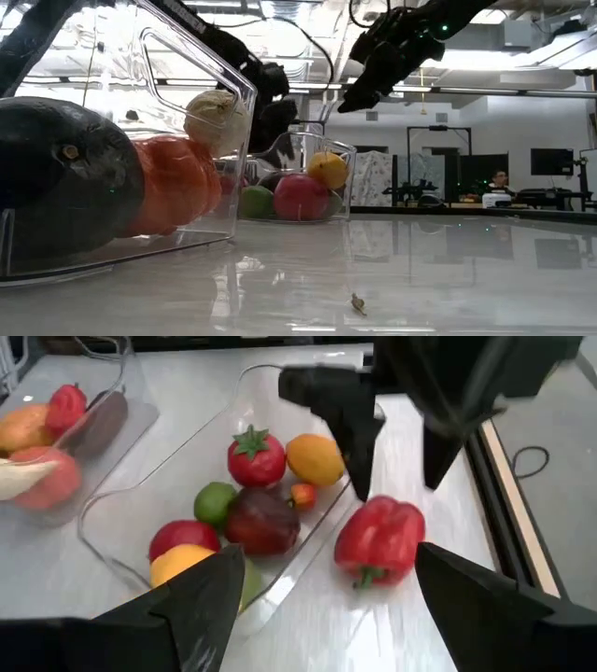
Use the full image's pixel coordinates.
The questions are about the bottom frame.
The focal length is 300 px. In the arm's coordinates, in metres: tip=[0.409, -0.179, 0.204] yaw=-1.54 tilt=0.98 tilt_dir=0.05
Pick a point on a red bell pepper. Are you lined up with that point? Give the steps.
Red bell pepper: pixel (380, 541)
Spot straight below the gripper: (318, 656)
Offset right in the image ≈ 0.052 m
Offset up in the image ≈ 0.076 m
Image right, in the arm's axes = (cos(yaw), sin(yaw)) = (cos(-1.54), sin(-1.54)) = (0.031, -1.000)
Image up, in the arm's axes = (-sin(yaw), cos(yaw)) = (1.000, 0.031)
Move = offset right × image right + offset up × image up = 0.052 × (0.031, -1.000) + 0.076 × (1.000, 0.031) = (0.078, -0.050) m
New position = tip + move = (0.409, -0.179) + (0.078, -0.050) = (0.487, -0.229) m
Length of the move = √(0.078² + (-0.050)²) = 0.093 m
Lined up (within 0.02 m)? 0.093 ≥ 0.02, so no
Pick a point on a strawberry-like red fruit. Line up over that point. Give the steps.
Strawberry-like red fruit: pixel (255, 457)
Spot straight below the gripper: (318, 656)
Offset right in the image ≈ -0.062 m
Offset up in the image ≈ 0.174 m
Image right, in the arm's axes = (cos(yaw), sin(yaw)) = (cos(-1.54), sin(-1.54)) = (0.031, -1.000)
Image up, in the arm's axes = (-sin(yaw), cos(yaw)) = (1.000, 0.031)
Move = offset right × image right + offset up × image up = -0.062 × (0.031, -1.000) + 0.174 × (1.000, 0.031) = (0.172, 0.067) m
New position = tip + move = (0.409, -0.179) + (0.172, 0.067) = (0.581, -0.112) m
Length of the move = √(0.172² + 0.067²) = 0.185 m
Lined up before moving (within 0.02 m)? 0.185 ≥ 0.02, so no
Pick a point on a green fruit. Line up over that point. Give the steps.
Green fruit: pixel (215, 502)
Spot straight below the gripper: (318, 656)
Offset right in the image ≈ -0.103 m
Offset up in the image ≈ 0.133 m
Image right, in the arm's axes = (cos(yaw), sin(yaw)) = (cos(-1.54), sin(-1.54)) = (0.031, -1.000)
Image up, in the arm's axes = (-sin(yaw), cos(yaw)) = (1.000, 0.031)
Move = offset right × image right + offset up × image up = -0.103 × (0.031, -1.000) + 0.133 × (1.000, 0.031) = (0.130, 0.107) m
New position = tip + move = (0.409, -0.179) + (0.130, 0.107) = (0.539, -0.072) m
Length of the move = √(0.130² + 0.107²) = 0.168 m
Lined up before moving (within 0.02 m)? 0.168 ≥ 0.02, so no
